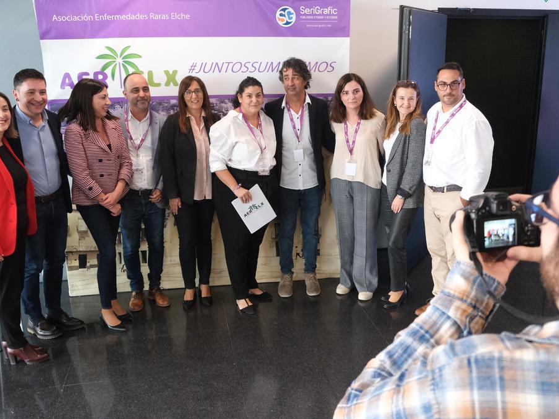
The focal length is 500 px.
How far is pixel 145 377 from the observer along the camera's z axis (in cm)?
292

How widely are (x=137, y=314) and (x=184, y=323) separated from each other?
16.3 inches

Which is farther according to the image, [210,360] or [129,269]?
[129,269]

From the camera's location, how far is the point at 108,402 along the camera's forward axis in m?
2.70

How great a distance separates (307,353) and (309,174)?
1.34m

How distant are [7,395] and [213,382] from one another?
1.11 m

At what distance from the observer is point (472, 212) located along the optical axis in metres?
1.03

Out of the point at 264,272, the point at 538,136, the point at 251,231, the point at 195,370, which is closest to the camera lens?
the point at 195,370

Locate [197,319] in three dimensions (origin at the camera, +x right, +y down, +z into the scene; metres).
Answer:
(-0.59, 0.79, 3.63)

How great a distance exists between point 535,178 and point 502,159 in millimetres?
600

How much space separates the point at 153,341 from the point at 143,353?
0.52 ft

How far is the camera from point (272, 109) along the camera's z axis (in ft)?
12.3

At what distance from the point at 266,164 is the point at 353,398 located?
2.80 metres

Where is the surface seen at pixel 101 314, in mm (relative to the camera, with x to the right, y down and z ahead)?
(-1294, 765, 3735)

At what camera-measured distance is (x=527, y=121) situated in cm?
567

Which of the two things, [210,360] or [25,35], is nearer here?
[210,360]

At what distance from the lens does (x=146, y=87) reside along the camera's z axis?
3.59 m

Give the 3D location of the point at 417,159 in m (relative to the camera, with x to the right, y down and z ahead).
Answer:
(0.94, -0.34, 3.40)

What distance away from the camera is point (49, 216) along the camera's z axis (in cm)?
327

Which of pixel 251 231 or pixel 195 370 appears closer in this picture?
pixel 195 370

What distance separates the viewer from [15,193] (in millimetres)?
2959

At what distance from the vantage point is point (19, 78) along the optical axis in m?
3.10

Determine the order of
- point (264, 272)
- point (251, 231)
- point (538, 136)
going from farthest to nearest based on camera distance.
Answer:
point (538, 136), point (264, 272), point (251, 231)
